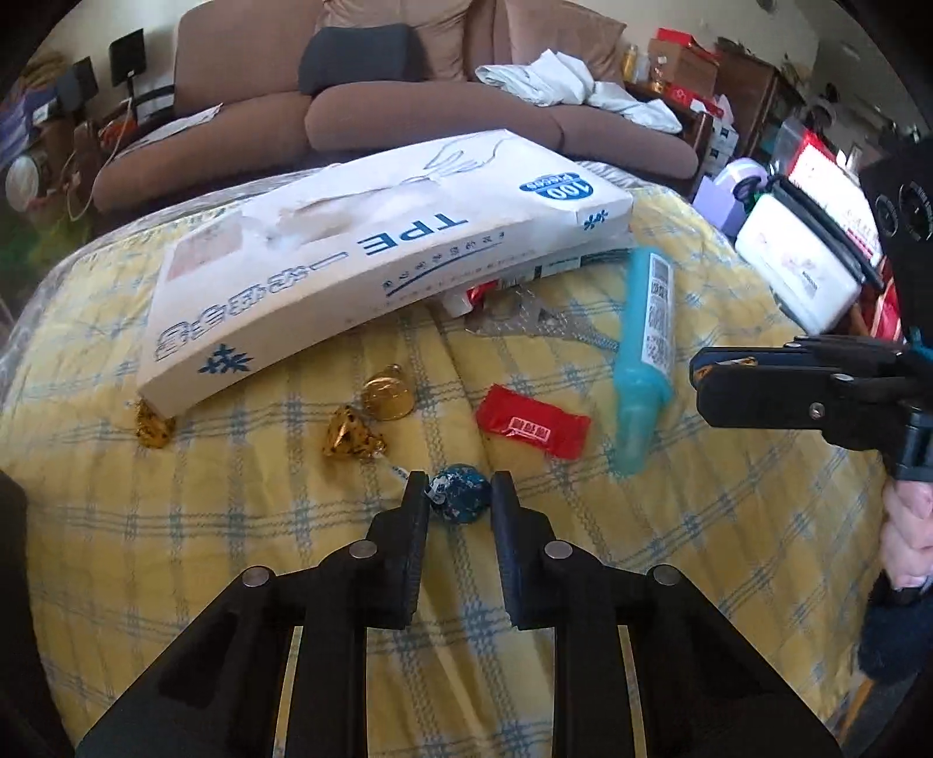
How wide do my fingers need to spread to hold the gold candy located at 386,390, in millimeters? roughly 21mm
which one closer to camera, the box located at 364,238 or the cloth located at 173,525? I'd say the cloth.
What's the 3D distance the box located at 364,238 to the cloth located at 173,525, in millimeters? 150mm or so.
